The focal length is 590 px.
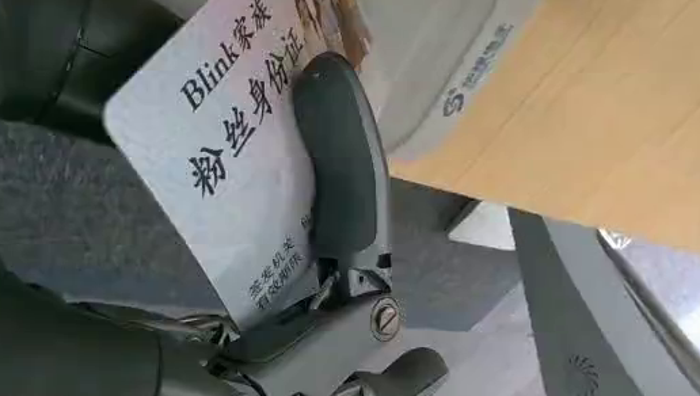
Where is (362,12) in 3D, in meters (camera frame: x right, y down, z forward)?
(0.004, -0.052, 0.167)

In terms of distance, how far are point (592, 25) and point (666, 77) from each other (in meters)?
0.06

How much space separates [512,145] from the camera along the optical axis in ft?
0.90

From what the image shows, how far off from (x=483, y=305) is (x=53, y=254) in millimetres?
1300

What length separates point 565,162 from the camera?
0.973 ft

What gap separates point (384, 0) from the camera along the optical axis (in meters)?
0.17

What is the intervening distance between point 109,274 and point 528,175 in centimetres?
126.9

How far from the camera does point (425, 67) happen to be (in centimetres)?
19.0

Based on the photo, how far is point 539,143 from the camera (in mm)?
280

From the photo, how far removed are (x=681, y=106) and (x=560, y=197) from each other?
0.241 ft

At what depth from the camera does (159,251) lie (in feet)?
4.48

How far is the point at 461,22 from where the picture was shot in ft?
0.60

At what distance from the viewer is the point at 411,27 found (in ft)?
0.58

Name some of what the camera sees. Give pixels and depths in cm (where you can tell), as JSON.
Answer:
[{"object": "white card", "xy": [206, 133]}, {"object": "light wooden table", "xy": [655, 79], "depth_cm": 27.3}]

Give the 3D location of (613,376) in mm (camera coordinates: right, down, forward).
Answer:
(502, 340, 1109)
